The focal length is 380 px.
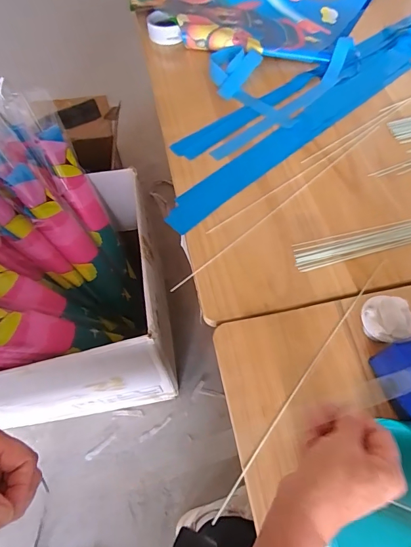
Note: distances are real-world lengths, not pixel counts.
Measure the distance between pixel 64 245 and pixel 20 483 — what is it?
1.357 feet

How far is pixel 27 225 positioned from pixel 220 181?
12.01 inches

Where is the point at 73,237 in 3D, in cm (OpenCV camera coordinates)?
(-22.2, -6.0, 64.5)

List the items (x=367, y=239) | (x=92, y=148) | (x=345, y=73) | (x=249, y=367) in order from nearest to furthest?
(x=249, y=367), (x=367, y=239), (x=345, y=73), (x=92, y=148)

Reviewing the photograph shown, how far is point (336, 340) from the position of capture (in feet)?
1.48

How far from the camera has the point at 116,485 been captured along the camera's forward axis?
84.5 centimetres

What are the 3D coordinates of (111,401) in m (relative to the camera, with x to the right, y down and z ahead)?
(-0.204, 0.277, 0.834)

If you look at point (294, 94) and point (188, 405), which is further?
point (188, 405)

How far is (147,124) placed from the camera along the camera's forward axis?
1.47m

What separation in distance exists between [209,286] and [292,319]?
11.1 cm

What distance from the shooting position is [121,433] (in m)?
0.90

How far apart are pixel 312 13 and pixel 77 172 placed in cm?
57.1

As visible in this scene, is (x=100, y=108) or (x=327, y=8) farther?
(x=100, y=108)

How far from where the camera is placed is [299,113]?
63.7cm

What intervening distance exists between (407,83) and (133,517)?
3.247ft

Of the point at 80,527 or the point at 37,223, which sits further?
the point at 80,527

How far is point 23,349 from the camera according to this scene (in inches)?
20.65

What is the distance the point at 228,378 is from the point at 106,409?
58.7cm

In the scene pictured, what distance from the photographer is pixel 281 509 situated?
269 mm

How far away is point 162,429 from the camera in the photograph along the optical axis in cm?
89.6

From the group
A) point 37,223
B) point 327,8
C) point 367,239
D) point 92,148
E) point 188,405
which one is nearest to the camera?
point 367,239

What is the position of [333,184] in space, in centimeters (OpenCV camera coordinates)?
(18.7, -13.0, 56.1)

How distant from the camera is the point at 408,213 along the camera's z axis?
0.53 m
